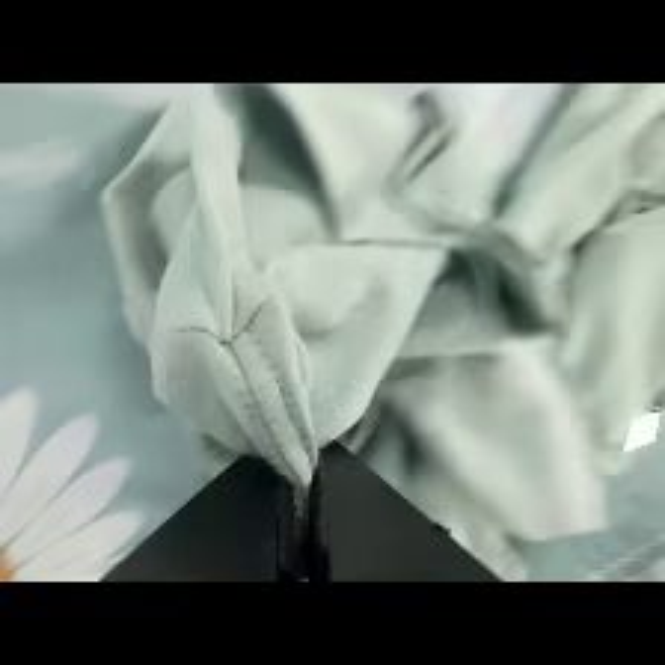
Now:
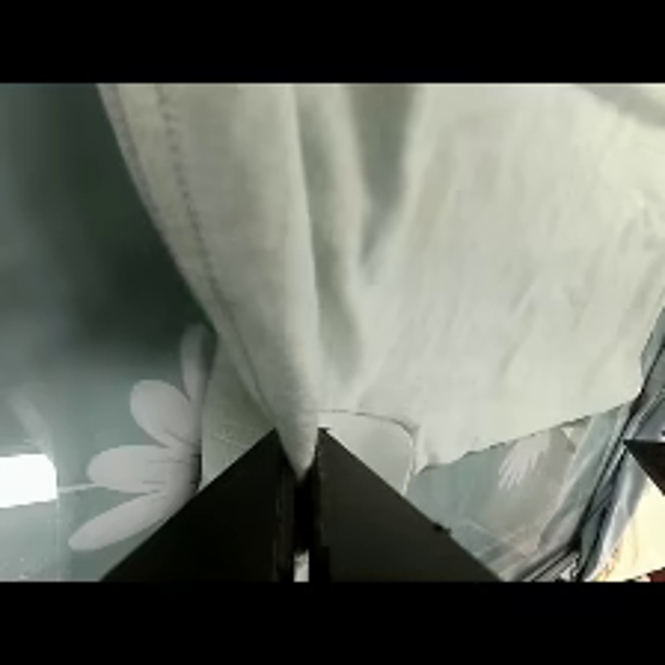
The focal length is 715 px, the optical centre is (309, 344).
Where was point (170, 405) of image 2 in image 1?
out of view
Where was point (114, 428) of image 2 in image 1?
out of view
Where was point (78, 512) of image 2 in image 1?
out of view
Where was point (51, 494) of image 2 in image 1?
out of view
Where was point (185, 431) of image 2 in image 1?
out of view
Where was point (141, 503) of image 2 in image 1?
out of view
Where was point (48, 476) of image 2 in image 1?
out of view
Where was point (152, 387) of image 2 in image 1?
out of view
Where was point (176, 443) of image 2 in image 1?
out of view
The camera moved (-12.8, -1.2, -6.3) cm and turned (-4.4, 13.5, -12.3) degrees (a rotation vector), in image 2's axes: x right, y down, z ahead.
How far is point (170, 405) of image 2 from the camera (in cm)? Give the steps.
Match in image 1: out of view, so can't triangulate
Estimated depth ≈ 19.8 cm
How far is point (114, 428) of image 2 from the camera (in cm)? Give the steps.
Match in image 1: out of view, so can't triangulate
Estimated depth ≈ 18.5 cm
